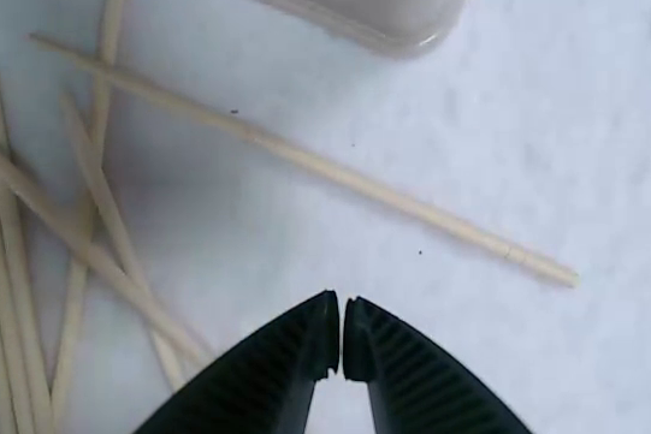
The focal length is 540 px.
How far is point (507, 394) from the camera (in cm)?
18.4
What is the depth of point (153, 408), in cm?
19.0
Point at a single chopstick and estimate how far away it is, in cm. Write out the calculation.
Location: (305, 160)
Endpoints: (32, 37), (579, 282)
Span in pixels = √((579 − 32)² + (282 − 37)²) = 599 px
True span ≈ 20.0 cm
Distance from the camera = focal length × true span ÷ span in pixels = 540 × 20.0 ÷ 599 = 18.0 cm
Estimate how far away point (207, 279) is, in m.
0.185
